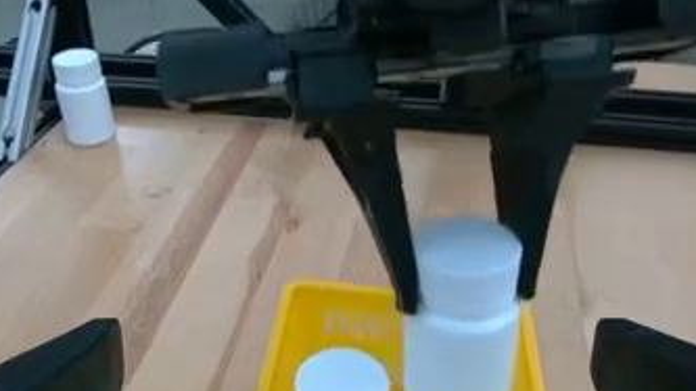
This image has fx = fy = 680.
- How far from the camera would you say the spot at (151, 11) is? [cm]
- 306.7 centimetres or so.
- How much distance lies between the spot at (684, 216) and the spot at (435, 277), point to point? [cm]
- They're about 33.5 centimetres apart.
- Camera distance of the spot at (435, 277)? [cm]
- I'd say 21.5 centimetres.
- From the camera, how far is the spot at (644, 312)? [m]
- 0.399 metres.
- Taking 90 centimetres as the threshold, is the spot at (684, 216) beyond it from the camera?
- no
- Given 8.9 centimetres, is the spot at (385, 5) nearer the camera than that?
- no
